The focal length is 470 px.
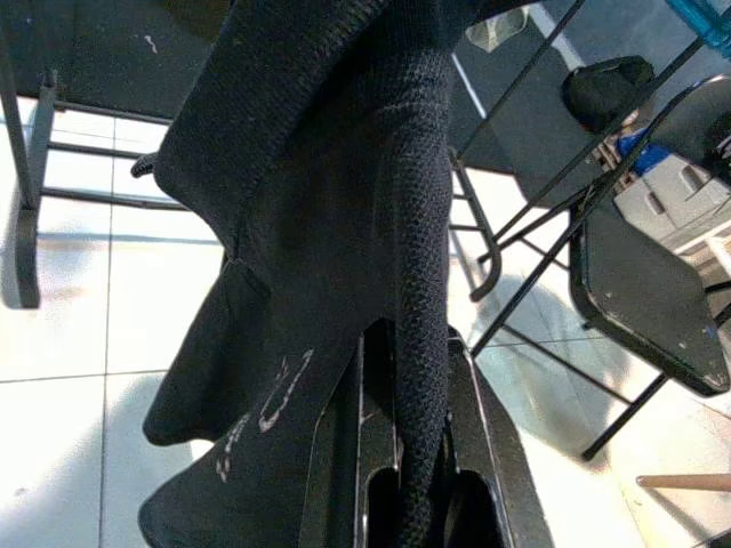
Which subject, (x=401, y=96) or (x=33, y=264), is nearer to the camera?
(x=401, y=96)

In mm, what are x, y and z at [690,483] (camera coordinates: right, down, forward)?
(741, 485, 1071)

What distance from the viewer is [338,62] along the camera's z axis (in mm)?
102

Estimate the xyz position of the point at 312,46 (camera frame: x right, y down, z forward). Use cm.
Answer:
(-1.2, -4.8, 9.9)

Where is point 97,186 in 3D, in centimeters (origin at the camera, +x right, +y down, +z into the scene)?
(-53.1, -16.9, 91.3)

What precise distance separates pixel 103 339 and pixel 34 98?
0.551m

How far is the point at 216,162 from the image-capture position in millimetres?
135

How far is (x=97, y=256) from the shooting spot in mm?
841

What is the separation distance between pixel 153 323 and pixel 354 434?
84.0 cm

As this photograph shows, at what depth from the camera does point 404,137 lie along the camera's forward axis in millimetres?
87

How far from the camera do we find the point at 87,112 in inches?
38.98

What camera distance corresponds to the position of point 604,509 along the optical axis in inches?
40.77

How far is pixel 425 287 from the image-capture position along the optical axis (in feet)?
0.241

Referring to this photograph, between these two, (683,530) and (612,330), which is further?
(683,530)

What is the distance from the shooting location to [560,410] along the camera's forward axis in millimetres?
1143

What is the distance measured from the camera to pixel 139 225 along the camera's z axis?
91.1cm

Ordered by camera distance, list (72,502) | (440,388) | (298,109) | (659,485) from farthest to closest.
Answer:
1. (659,485)
2. (72,502)
3. (298,109)
4. (440,388)

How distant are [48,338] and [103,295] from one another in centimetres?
10.8

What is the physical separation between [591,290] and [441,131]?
0.814 m

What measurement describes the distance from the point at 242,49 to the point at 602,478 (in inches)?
49.49

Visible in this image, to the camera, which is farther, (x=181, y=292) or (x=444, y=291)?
(x=181, y=292)

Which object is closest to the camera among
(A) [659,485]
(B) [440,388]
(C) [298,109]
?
(B) [440,388]

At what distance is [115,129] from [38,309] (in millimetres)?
456
